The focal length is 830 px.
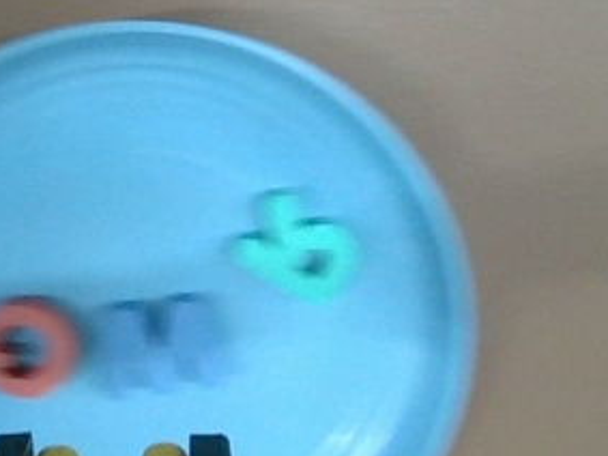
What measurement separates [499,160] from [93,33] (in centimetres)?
13.5

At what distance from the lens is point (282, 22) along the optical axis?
0.821 ft

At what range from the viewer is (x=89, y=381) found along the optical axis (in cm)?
26.9

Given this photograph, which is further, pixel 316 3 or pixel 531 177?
pixel 531 177

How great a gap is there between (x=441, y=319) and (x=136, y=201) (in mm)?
100

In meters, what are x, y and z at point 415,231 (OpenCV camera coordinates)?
(0.032, 0.000, 0.259)

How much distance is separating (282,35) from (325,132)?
0.106 ft

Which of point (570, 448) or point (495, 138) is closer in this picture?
point (495, 138)

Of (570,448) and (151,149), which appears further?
(570,448)

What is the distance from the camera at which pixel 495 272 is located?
0.938 feet

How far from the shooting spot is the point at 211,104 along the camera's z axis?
246mm

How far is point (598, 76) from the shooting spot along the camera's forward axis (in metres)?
0.273

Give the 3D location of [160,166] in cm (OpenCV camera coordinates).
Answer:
(-4.4, -1.9, 25.2)

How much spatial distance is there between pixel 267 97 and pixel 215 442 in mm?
119

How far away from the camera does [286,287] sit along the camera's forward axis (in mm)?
262

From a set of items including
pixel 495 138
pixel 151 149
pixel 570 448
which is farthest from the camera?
pixel 570 448

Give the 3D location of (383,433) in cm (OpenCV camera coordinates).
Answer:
(2.4, 6.6, 28.2)

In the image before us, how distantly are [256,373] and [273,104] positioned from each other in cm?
8.9

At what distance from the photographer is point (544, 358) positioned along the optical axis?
0.978ft

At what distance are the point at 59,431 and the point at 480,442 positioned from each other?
0.471ft

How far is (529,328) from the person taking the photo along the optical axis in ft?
0.964

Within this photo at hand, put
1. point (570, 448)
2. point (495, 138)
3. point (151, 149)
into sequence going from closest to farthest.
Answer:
1. point (151, 149)
2. point (495, 138)
3. point (570, 448)

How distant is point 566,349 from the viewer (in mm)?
298
